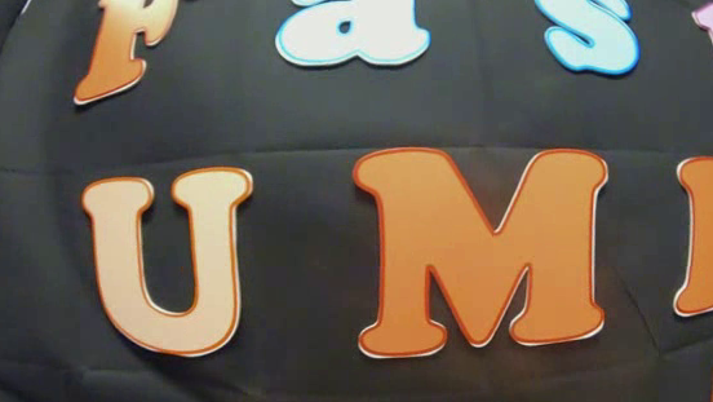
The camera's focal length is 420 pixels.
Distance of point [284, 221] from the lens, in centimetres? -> Roughly 57.8 cm
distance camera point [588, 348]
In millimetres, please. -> Roughly 521 mm
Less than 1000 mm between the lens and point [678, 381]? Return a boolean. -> True
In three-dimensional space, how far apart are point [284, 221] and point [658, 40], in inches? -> Roughly 29.7 in
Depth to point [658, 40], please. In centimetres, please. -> Roughly 56.0 cm
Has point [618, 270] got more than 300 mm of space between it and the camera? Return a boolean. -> True
